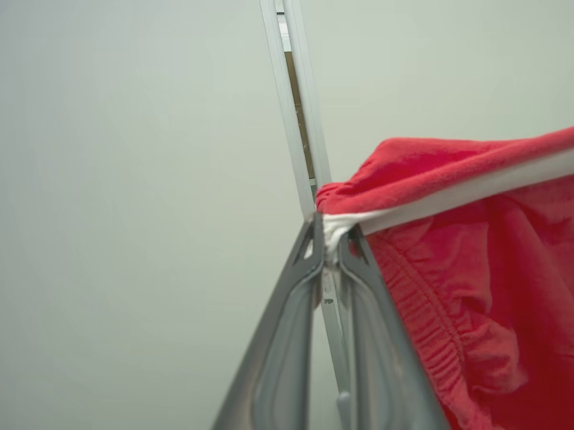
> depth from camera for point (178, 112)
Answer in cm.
60.6cm.
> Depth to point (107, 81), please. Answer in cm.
It's 58.7cm away.
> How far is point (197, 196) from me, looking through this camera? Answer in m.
Roughly 0.615m.
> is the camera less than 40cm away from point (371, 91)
no
